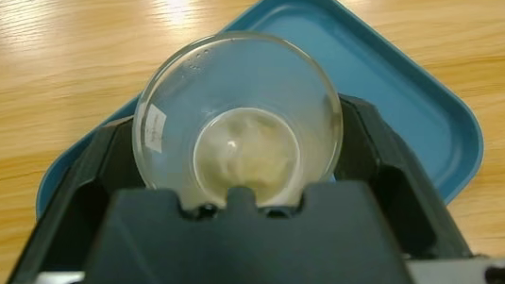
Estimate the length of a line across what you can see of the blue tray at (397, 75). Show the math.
Actual size ≈ 16.9 cm
Opposite edges: (260, 0), (478, 168)
Apparent size = √((478 - 260)² + (168 - 0)²) = 275 px
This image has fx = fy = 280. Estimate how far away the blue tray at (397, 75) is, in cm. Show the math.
Depth = focal length × actual size / apparent size = 280 × 16.9 / 275 = 17.2 cm
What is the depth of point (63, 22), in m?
0.226
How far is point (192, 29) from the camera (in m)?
0.212
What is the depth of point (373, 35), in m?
0.184
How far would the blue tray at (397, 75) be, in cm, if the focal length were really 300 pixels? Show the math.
Depth = focal length × actual size / apparent size = 300 × 16.9 / 275 = 18.4 cm
